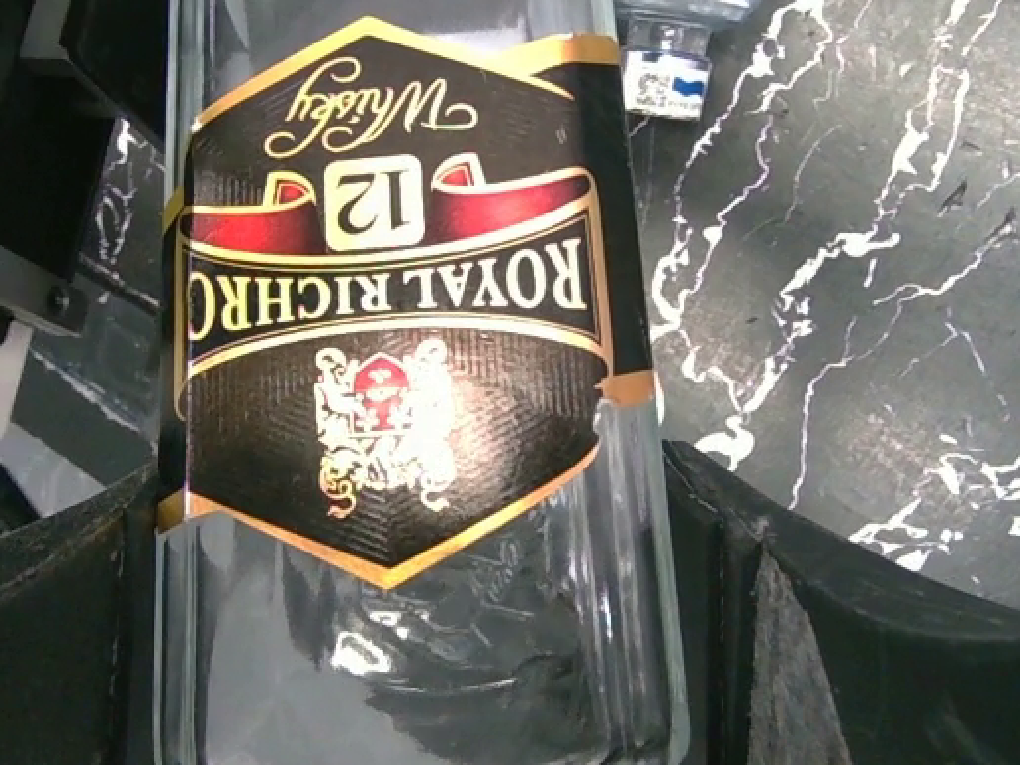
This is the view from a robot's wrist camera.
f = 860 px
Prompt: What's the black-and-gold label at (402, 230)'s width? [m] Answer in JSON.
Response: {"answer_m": 0.060}

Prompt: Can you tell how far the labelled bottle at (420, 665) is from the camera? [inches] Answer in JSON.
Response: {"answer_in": 3.8}

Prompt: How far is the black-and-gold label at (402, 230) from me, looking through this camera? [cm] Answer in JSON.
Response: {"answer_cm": 10.8}

